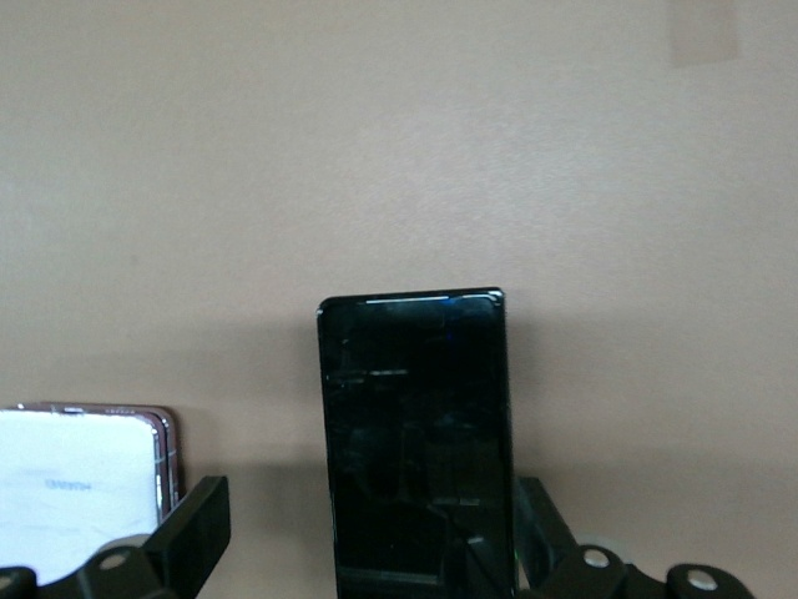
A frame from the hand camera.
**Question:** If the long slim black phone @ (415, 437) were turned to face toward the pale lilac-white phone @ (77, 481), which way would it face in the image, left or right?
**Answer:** left

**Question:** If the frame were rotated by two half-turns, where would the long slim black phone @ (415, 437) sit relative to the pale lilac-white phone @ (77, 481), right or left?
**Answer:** right

